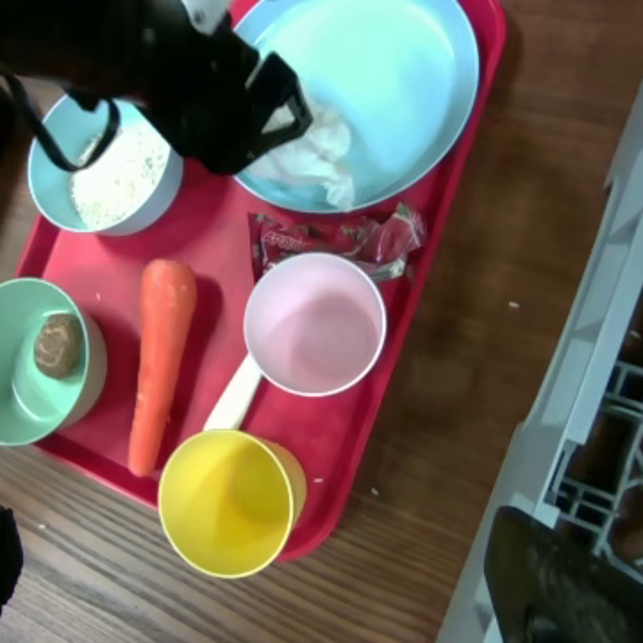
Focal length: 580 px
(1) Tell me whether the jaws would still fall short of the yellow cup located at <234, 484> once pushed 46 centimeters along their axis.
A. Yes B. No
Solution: B
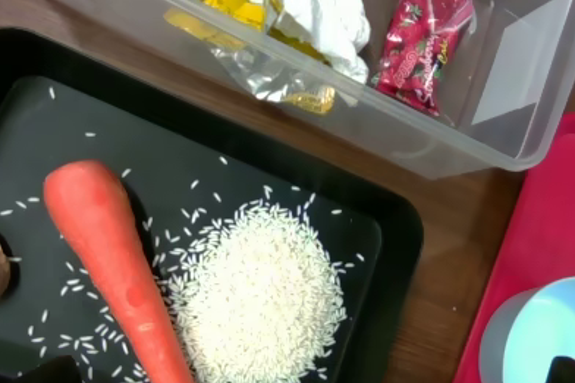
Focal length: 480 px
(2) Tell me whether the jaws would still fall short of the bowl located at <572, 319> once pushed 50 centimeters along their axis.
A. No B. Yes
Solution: A
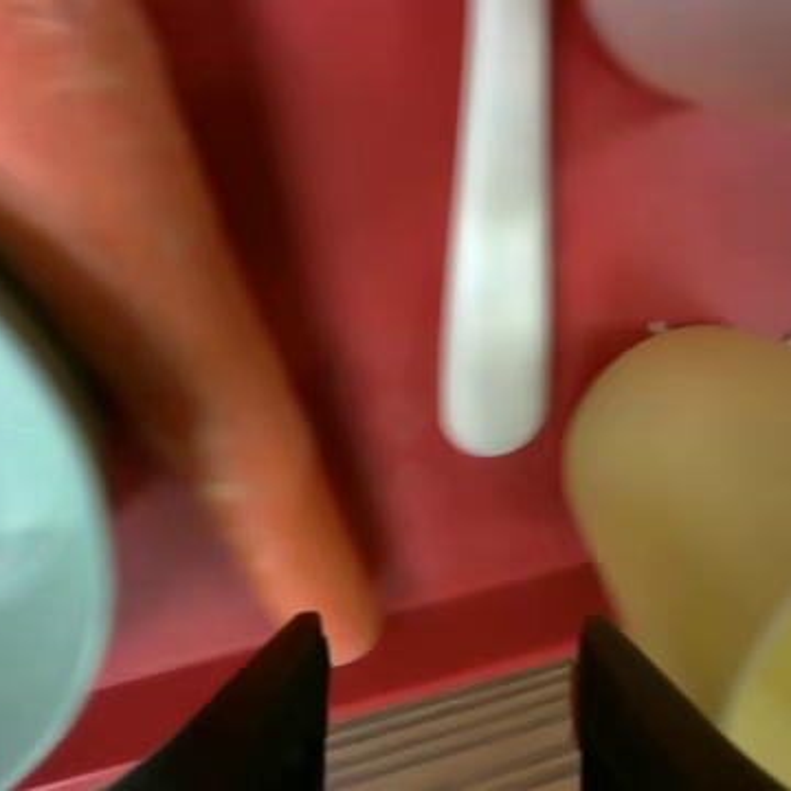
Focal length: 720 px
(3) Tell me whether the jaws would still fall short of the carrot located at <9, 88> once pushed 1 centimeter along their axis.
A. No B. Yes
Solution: B
